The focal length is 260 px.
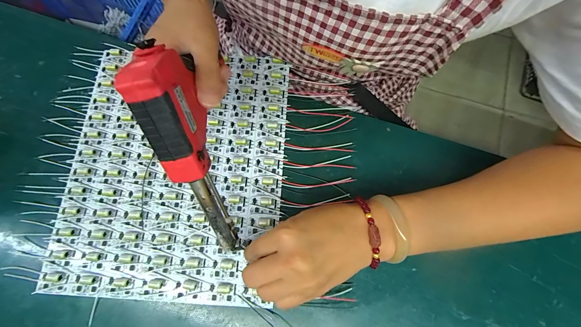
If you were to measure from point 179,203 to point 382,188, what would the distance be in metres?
0.228

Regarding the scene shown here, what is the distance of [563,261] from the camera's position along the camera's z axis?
0.271 m

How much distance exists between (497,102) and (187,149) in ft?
4.447

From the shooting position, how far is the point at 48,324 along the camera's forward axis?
0.255 metres

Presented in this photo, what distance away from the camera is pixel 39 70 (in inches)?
13.26

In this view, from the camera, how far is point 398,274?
271 millimetres

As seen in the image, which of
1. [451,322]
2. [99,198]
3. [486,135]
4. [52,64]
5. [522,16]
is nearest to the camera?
[522,16]

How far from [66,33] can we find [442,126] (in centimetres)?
117.3

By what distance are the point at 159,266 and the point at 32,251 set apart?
0.138m

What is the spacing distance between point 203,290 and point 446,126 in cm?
111.8

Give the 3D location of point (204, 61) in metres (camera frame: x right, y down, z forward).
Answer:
(-0.068, -0.080, 0.203)

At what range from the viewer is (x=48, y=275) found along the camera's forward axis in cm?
26.4

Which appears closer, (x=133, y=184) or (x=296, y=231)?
(x=296, y=231)

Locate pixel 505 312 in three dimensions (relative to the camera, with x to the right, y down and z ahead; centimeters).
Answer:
(21.5, 14.9, 25.8)

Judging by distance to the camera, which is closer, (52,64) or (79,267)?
(79,267)

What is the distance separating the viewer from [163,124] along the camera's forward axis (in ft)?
0.541

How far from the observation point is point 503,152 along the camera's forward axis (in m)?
1.060

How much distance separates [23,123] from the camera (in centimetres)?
31.4

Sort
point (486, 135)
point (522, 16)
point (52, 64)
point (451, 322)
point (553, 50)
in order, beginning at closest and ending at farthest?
point (522, 16)
point (553, 50)
point (451, 322)
point (52, 64)
point (486, 135)

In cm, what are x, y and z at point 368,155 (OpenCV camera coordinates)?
(9.1, -1.0, 30.2)

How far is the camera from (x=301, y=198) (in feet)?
0.955

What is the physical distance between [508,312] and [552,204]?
0.418ft
